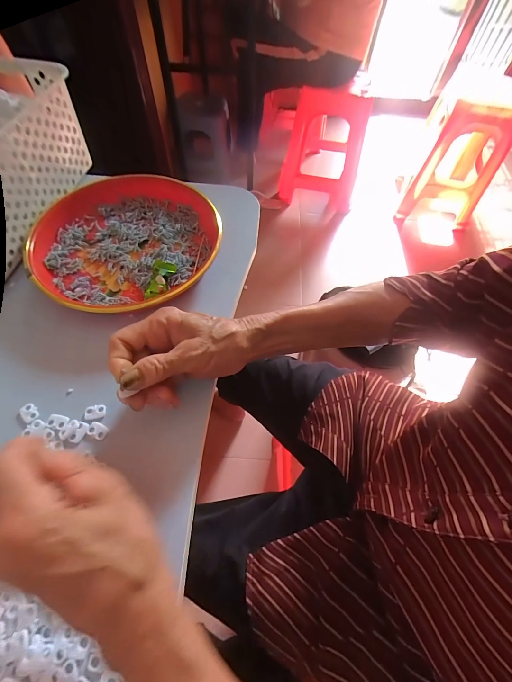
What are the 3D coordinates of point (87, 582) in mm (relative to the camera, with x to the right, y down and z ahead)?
(-82, 118, 145)

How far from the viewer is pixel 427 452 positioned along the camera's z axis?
0.936 ft

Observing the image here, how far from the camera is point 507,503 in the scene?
0.177 metres

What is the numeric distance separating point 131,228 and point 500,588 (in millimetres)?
466

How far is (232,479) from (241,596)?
0.554 meters

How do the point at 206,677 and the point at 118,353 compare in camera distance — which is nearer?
the point at 206,677

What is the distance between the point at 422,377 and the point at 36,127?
1.181m

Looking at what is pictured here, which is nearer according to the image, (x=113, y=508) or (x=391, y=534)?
(x=113, y=508)

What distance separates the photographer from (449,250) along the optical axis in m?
1.637

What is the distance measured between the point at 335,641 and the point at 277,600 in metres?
0.069

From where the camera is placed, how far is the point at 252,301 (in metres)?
1.184

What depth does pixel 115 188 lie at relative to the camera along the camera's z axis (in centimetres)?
39.7

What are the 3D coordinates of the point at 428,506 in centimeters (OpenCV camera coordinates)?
(14.0, 13.4, 24.1)

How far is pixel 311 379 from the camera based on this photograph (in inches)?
19.18

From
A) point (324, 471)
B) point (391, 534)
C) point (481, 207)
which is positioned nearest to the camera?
point (391, 534)

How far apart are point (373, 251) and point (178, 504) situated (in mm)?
1879

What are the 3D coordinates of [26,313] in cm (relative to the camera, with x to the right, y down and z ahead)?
(-25.3, -3.0, 32.7)

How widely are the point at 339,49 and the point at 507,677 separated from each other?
1546mm

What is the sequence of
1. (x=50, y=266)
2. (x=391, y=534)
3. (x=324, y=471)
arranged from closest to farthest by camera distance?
(x=391, y=534)
(x=50, y=266)
(x=324, y=471)

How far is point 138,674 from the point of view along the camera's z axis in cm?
14.6

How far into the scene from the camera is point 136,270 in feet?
1.142

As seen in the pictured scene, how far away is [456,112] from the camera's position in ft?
4.202

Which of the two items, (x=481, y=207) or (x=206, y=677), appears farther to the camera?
(x=481, y=207)
